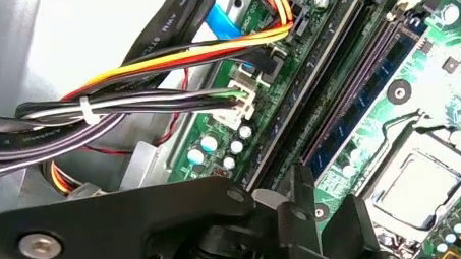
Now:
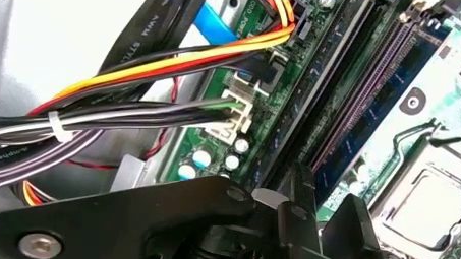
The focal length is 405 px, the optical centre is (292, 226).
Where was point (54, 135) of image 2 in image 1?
[83, 118]
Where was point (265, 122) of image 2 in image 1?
[266, 111]
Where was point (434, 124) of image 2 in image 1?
[418, 113]
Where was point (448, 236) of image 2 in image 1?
[433, 216]
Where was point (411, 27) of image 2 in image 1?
[396, 25]
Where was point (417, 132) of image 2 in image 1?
[404, 120]
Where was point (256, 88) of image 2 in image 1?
[259, 80]
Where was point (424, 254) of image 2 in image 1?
[412, 233]
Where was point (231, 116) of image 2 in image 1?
[236, 103]
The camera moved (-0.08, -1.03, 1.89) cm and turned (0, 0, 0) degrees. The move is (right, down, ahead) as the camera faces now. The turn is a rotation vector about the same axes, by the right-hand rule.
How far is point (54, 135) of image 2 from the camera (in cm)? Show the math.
In image 1: (83, 118)
Lens distortion: small
Corrected for the turn = (83, 118) rotated by (0, 0, 0) degrees = (83, 118)
Shift in x = 83 - 54 = 29 px
Pixels from centre = 83 - 292 = -209 px
Depth = (focal length * move right - pixels from centre * move ahead) / shift = (405 * (-0.08) - (-209) * 1.89) / 29 = (-32.4 - (-395.01)) / 29 = 362.61 / 29 = 12.5 cm
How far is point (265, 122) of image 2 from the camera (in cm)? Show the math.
In image 1: (266, 111)
Lens distortion: small
Corrected for the turn = (266, 111) rotated by (0, 0, 0) degrees = (266, 111)
Shift in y = 111 - 122 = -11 px
Pixels from centre = 111 - 226 = -115 px
Depth = (focal length * move down - pixels from centre * move ahead) / shift = (405 * (-1.03) - (-115) * 1.89) / (-11) = (-417.15 - (-217.35)) / (-11) = -199.8 / (-11) = 18.2 cm
